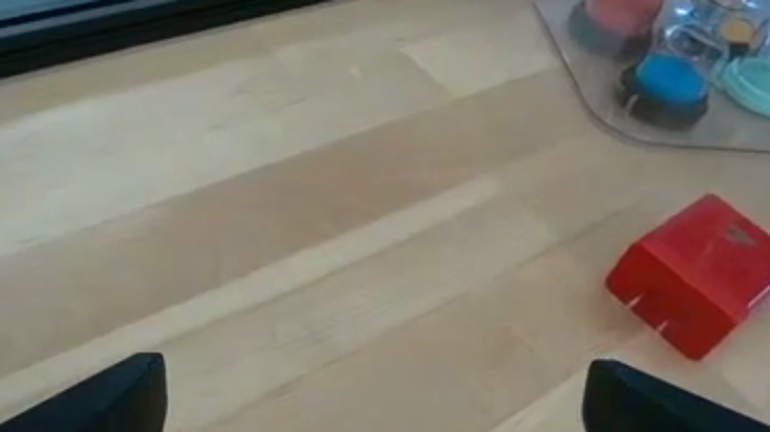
(1) left or right for the red plug block at x=700, y=269
Solution: right
(2) What's the distance from my viewpoint to the red plug block at x=700, y=269? Answer in cm. Just the number.
Solution: 25.8
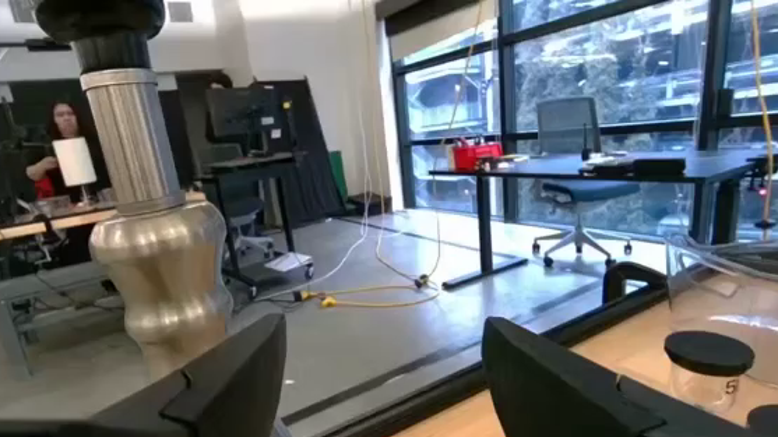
(3) left or right for the dark round cap at x=714, y=355
Solution: right
(4) What's the distance from my viewpoint to the dark round cap at x=714, y=355? Answer in cm. Just the number.
Solution: 28.8
